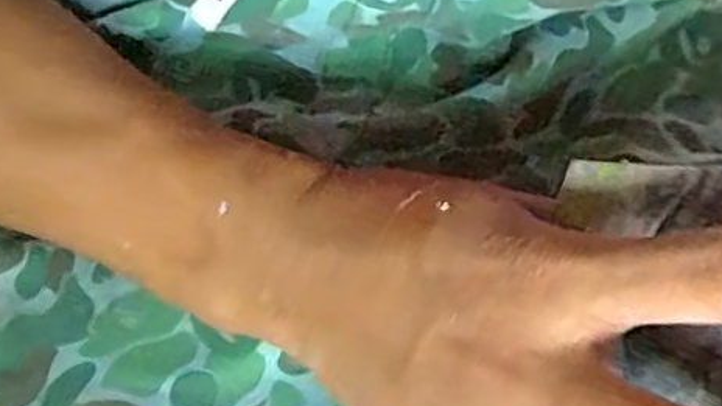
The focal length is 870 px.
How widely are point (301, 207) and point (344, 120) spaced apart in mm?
60

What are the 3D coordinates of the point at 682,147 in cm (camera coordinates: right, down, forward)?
(11.4, -2.0, 34.3)

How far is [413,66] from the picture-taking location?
1.110 feet

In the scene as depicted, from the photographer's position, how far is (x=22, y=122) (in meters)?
0.262

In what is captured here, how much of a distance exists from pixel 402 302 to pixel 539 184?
11.1 centimetres

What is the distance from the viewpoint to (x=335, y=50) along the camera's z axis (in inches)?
13.19

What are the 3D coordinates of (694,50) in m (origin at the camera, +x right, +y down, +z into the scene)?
(0.123, -0.058, 0.359)

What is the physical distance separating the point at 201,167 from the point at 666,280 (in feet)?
0.428

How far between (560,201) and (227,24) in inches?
5.11

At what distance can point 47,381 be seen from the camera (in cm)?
27.1

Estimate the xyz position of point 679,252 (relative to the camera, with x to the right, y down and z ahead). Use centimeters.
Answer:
(6.7, 1.1, 20.5)

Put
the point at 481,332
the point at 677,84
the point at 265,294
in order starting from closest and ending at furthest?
1. the point at 481,332
2. the point at 265,294
3. the point at 677,84

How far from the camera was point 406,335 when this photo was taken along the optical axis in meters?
0.236

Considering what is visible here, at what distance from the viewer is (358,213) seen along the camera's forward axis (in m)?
0.252

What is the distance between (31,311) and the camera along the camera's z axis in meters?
0.278

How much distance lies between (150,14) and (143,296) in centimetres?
10.2

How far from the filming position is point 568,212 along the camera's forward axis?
251mm

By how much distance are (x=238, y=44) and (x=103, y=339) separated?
4.83 inches

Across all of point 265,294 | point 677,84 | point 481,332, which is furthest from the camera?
point 677,84

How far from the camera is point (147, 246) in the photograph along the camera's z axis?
265 millimetres

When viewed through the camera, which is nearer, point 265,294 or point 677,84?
point 265,294

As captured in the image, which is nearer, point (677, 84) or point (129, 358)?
point (129, 358)

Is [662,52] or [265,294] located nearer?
[265,294]
